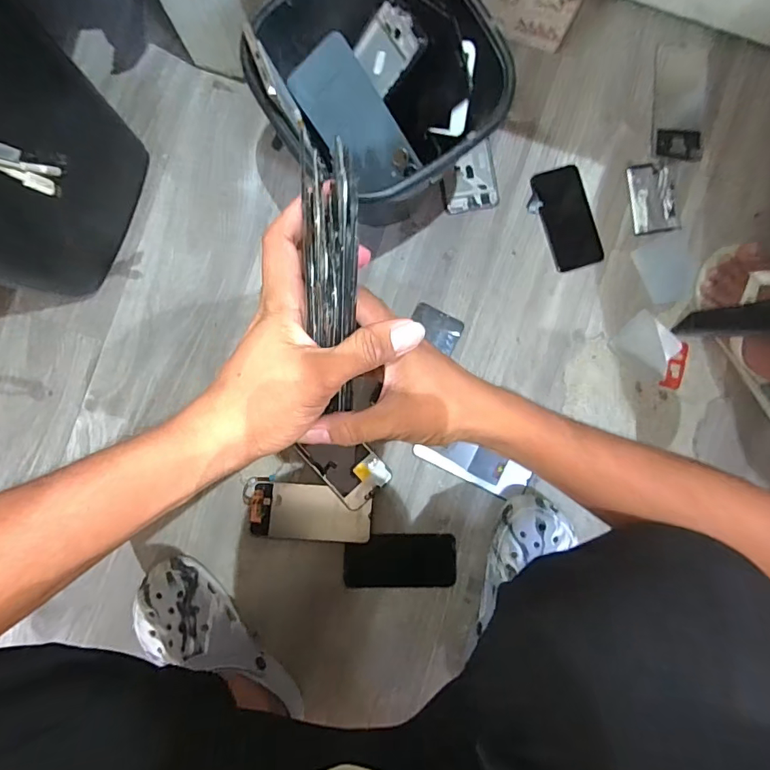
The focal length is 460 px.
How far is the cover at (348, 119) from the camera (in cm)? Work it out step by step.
Opposite edges: (310, 53), (393, 187)
True size: about 16.8 cm
Apparent size = sqrt((393 - 310)^2 + (187 - 53)^2) = 158 px
Depth = focal length * true size / apparent size = 460 * 16.8 / 158 = 48.9 cm
